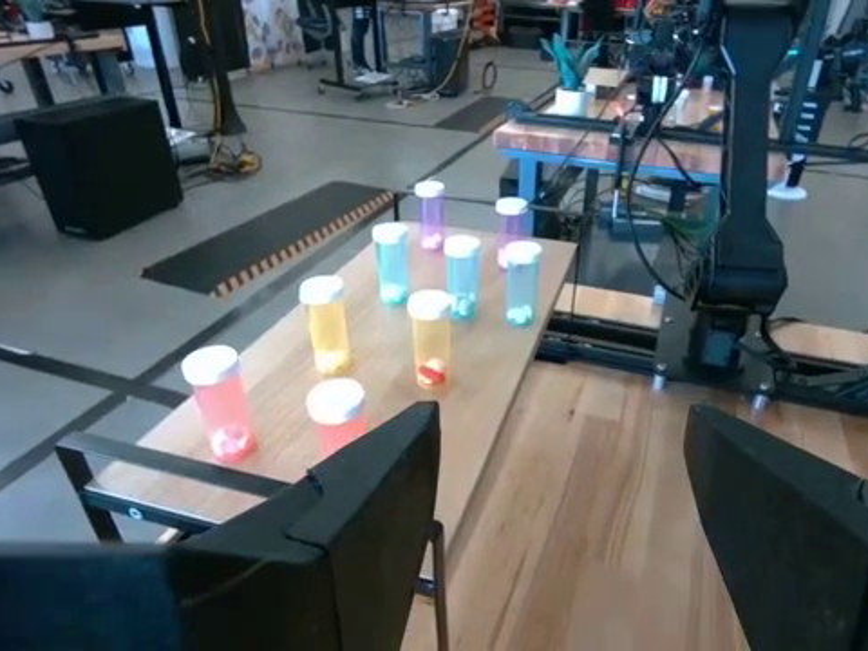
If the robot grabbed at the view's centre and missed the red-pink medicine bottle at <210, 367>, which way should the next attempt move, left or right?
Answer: left
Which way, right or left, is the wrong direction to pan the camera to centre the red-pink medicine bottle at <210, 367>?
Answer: right
